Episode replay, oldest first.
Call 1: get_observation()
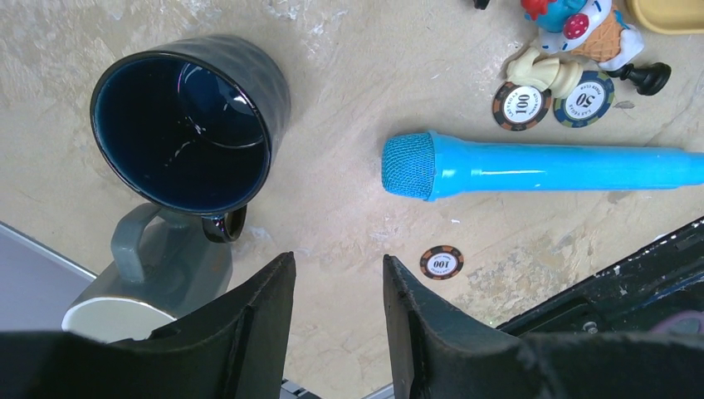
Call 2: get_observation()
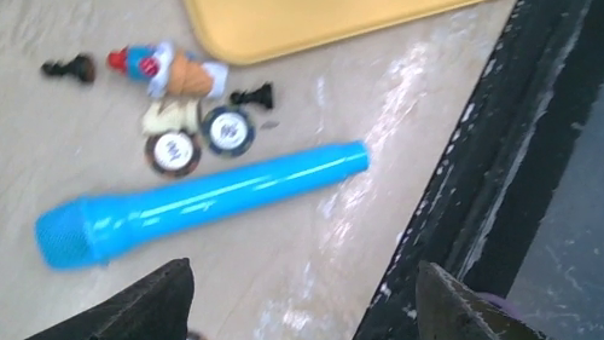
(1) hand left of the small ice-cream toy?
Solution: No.
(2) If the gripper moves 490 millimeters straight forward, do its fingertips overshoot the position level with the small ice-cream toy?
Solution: Yes.
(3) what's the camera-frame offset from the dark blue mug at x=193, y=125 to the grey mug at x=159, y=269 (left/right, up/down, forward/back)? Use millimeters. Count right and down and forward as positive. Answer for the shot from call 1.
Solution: -9, 98, -27
